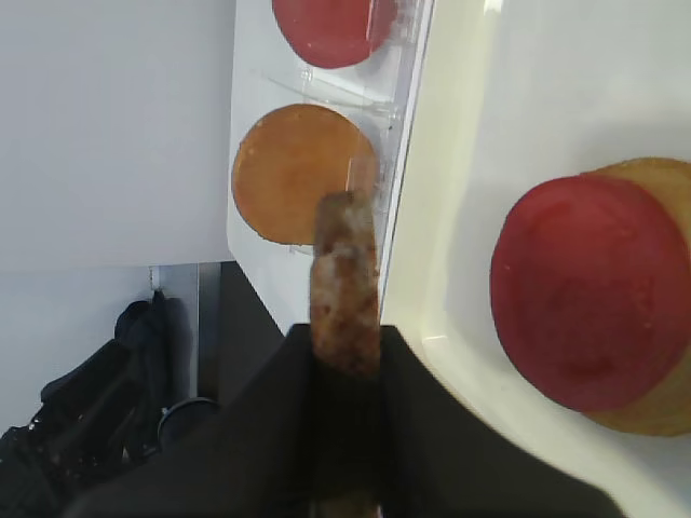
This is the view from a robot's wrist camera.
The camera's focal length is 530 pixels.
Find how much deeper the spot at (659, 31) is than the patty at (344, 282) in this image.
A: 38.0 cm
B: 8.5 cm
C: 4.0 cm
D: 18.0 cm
B
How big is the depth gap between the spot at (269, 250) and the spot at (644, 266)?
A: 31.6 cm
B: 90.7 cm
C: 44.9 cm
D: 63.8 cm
C
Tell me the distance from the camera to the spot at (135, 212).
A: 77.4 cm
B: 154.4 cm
A
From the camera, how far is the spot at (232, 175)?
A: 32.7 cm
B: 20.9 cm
A
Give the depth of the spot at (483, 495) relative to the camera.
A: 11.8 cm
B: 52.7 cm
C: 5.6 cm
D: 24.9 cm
C
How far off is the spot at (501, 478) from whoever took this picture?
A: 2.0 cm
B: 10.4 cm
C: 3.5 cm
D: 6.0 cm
D
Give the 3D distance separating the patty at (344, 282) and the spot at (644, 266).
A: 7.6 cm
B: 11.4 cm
B
